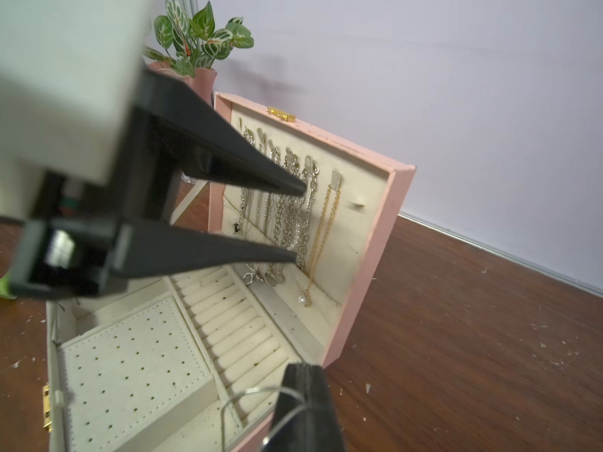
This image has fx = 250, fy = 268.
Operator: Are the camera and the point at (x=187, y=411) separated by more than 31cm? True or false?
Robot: false
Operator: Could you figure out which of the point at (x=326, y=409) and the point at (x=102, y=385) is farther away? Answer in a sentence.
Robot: Ranking the point at (x=326, y=409) and the point at (x=102, y=385) by depth, the farther comes out as the point at (x=102, y=385).
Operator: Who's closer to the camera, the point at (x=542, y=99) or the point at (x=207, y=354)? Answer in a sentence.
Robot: Out of the point at (x=542, y=99) and the point at (x=207, y=354), closest to the camera is the point at (x=207, y=354).
